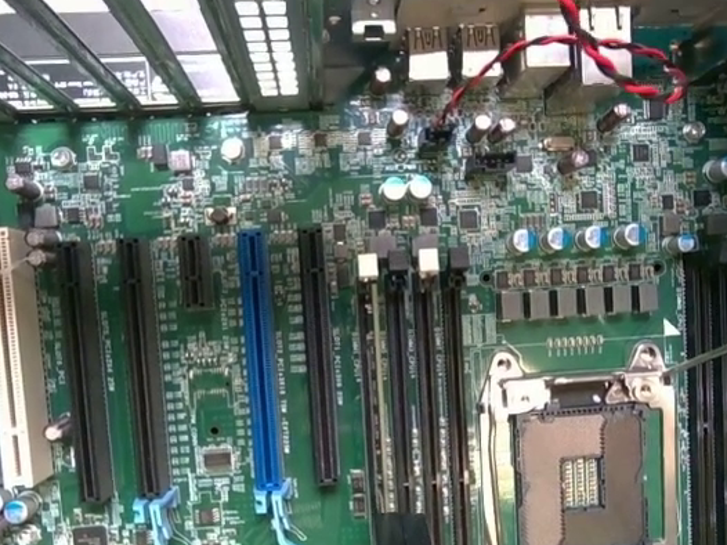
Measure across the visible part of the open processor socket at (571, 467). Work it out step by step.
Real span ≈ 7.8 cm
Edges: (480, 471), (677, 463)
Span in the image = √((677 − 480)² + (471 − 463)²) = 197 px
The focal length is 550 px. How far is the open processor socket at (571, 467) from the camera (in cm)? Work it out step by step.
Depth = focal length × real span / span in the image = 550 × 7.8 / 197 = 21.8 cm
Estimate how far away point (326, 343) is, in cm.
19.3
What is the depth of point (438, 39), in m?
0.178
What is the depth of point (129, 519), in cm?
19.6
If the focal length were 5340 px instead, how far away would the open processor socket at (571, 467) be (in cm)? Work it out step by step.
Depth = focal length × real span / span in the image = 5340 × 7.8 / 197 = 211.4 cm
